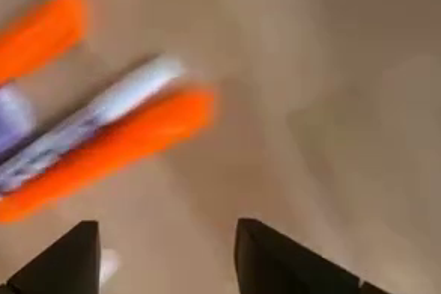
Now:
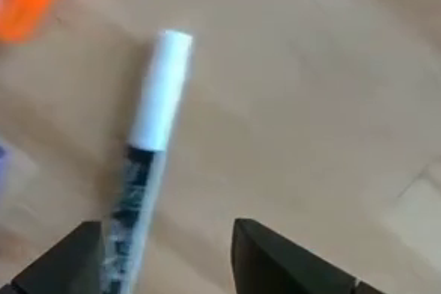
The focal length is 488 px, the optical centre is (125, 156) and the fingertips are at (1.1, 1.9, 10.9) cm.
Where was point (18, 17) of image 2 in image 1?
[11, 212]
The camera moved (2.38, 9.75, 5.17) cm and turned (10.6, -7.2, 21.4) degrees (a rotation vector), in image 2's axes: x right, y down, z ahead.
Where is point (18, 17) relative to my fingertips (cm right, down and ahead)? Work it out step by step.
Same point in image 1: (11, 212)
Lens distortion: small
With the camera's turn undone = (11, 212) rotated by (-10.6, 7.2, -21.4) degrees = (115, 331)
Disparity in y = 331 - 17 = 314 px
Pixels from centre = 331 - 156 = 175 px
Depth = (focal length * move down - pixels from centre * move ahead) / disparity = (488 * 9.75 - 175 * 5.17) / 314 = (4758 - 904.75) / 314 = 3853.25 / 314 = 12.3 cm
Right of the camera = (x - centre x) * depth / focal length = (18 - 125) * 12.3 / 488 = -2.7 cm
Down from the camera = (y - centre y) * depth / focal length = (17 - 156) * 12.3 / 488 = -3.5 cm
Offset = (right, down, depth) - fingertips = (-2.7, -3.5, 12.3) - (1.1, 1.9, 10.9) = (-3.8, -5.4, 1.4) cm
Between the fingers? no
